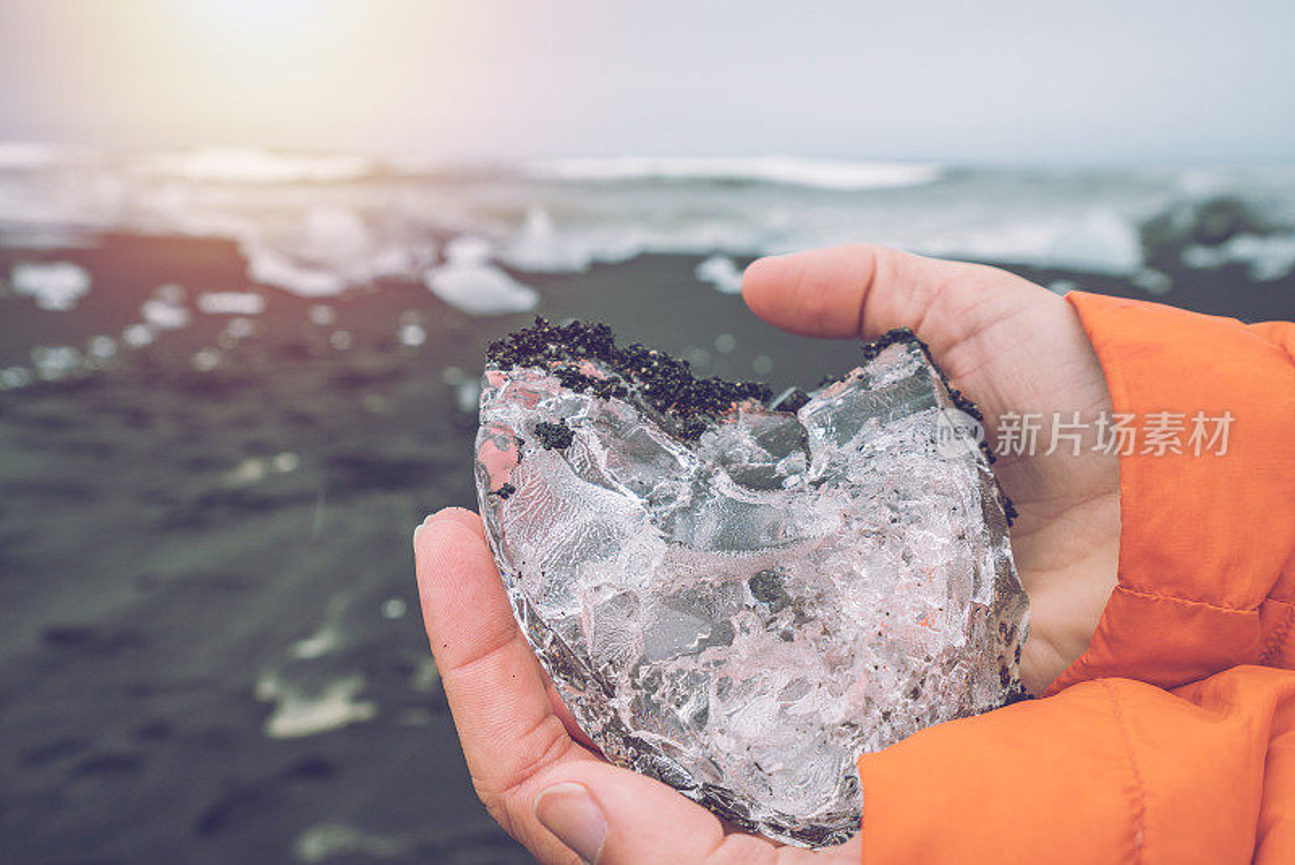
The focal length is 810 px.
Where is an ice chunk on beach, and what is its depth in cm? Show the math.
Location: (748, 564)
Endpoints: (481, 433), (1010, 695)
Size in the image = √((1010 − 481)² + (695 − 433)²) = 590 px
Real size ≈ 15.0 cm
Depth = focal length × real size ÷ size in the image = 810 × 15.0 ÷ 590 = 20.6 cm
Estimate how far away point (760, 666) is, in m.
0.202
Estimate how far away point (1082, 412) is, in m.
0.234
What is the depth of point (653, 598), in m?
0.204
